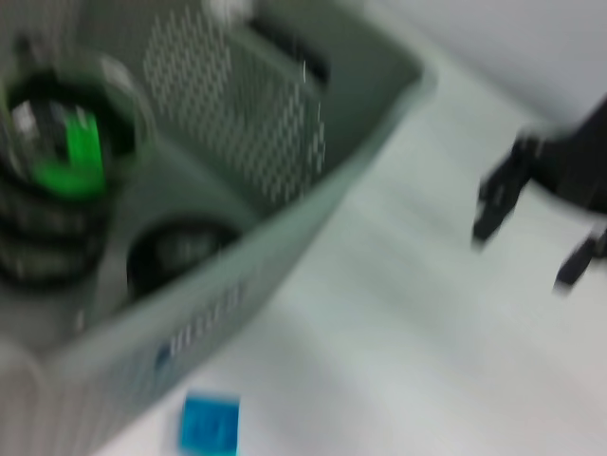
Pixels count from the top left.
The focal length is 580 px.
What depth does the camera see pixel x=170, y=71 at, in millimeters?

Approximately 449 mm

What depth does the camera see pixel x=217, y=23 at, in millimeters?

Approximately 410 mm

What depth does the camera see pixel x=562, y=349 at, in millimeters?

Approximately 486 mm

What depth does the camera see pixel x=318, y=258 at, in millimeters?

Approximately 451 mm

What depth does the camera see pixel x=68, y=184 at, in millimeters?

Approximately 286 mm

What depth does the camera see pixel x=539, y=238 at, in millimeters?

Approximately 583 mm

